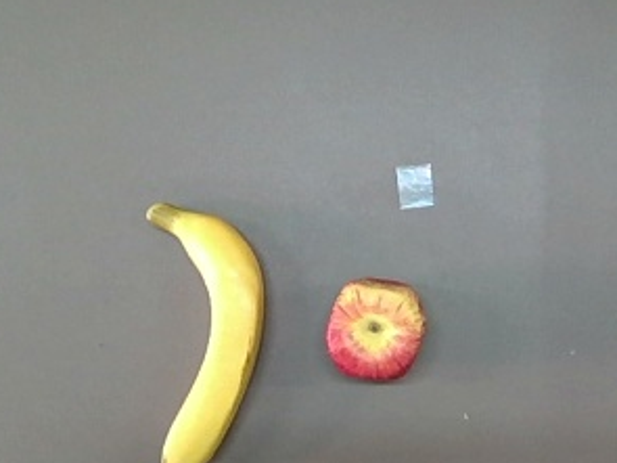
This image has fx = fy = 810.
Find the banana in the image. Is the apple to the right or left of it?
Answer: right
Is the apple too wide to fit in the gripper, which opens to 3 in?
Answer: no
